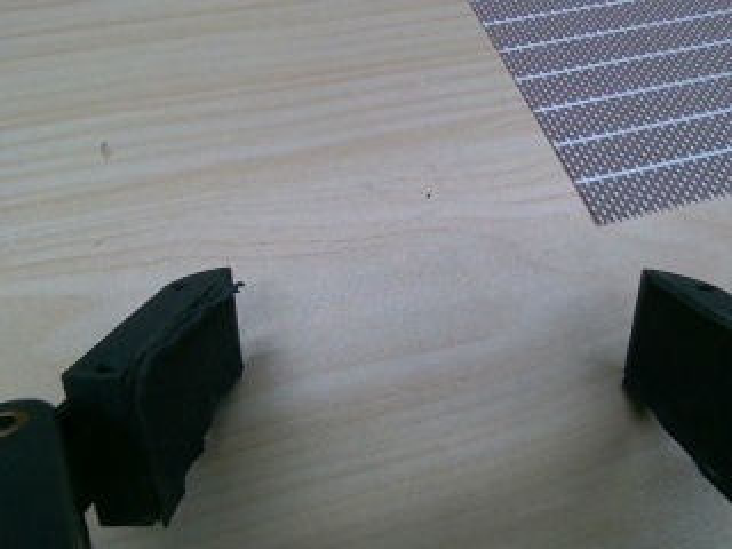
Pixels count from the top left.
Operator: what is distance of the mat at (698, 92) to the camera
Answer in centimeters. Roughly is fine.
Robot: Around 13 centimetres.
Operator: If you measured from the camera, would the spot at (83, 442) or the spot at (51, 76) be closer?
Robot: The spot at (83, 442).
Operator: please estimate depth for the spot at (609, 428)
Answer in centimeters. Roughly is fine.
Robot: Around 9 centimetres.
Operator: Has the spot at (74, 149) got more than 30 centimetres of space between it and the camera?
Robot: No.
Operator: Less than 9 centimetres between the lens and the spot at (534, 245)?
Robot: No.
Operator: If you measured straight from the spot at (609, 428) to the mat at (698, 92) with a ruler, what would you get, in centimeters? Roughly is fine.
Robot: Around 10 centimetres.
Operator: camera to the spot at (401, 355) distance pls
Answer in centimeters. Roughly is fine.
Robot: Around 10 centimetres.
Operator: Depth estimate for the spot at (577, 314), please. Answer in centimeters. Roughly is fine.
Robot: Around 10 centimetres.
